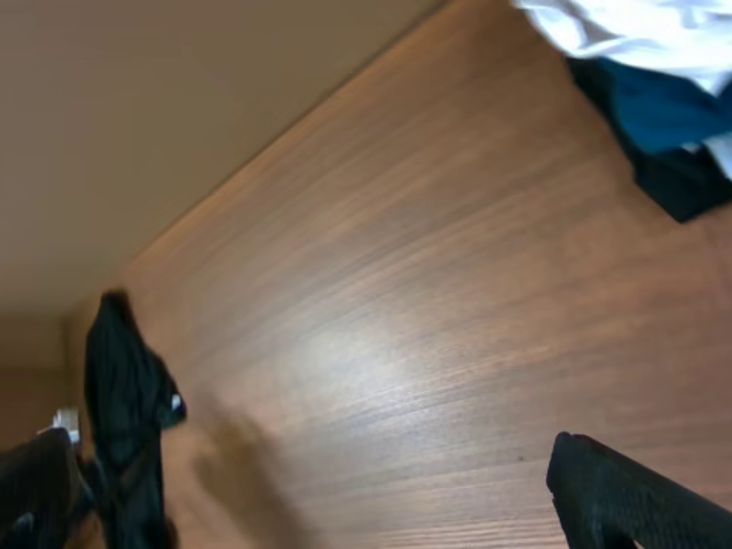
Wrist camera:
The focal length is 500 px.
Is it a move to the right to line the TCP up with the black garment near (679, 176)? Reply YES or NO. YES.
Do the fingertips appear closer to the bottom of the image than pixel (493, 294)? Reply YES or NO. YES.
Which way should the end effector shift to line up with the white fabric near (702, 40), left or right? right
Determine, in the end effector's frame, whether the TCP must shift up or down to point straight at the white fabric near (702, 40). up
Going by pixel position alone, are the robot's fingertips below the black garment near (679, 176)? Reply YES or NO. YES.
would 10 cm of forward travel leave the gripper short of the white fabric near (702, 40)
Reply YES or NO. YES.
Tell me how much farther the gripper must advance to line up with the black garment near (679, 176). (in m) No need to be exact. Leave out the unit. 0.29
